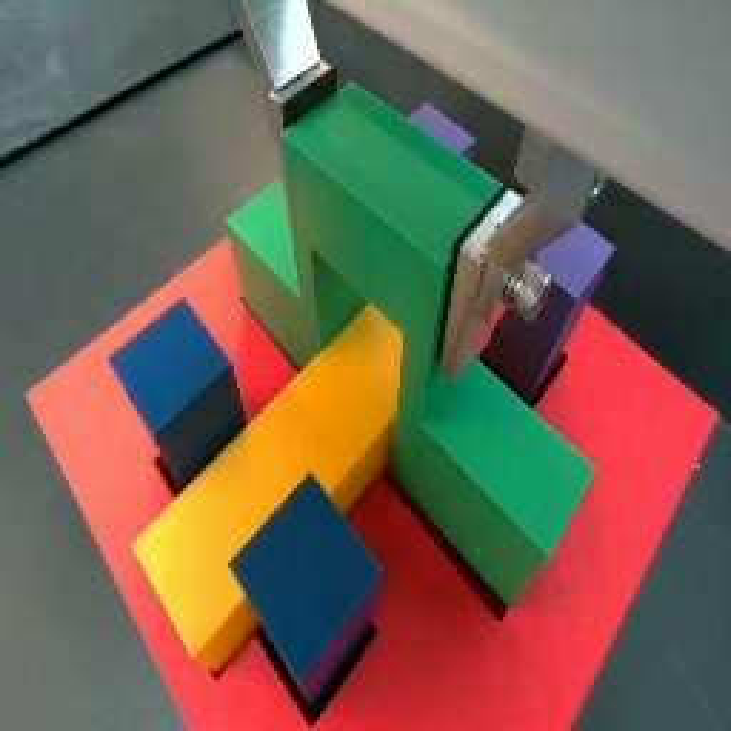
farther one between the spot at pixel (78, 686) and the spot at pixel (535, 52): the spot at pixel (78, 686)
the spot at pixel (318, 429) depth estimate: 167 mm
the spot at pixel (104, 446) depth from viewpoint: 192 mm
the spot at pixel (289, 89) camera distance: 131 mm
estimated 3D distance, the spot at pixel (595, 623) to the spot at pixel (535, 52): 160 mm
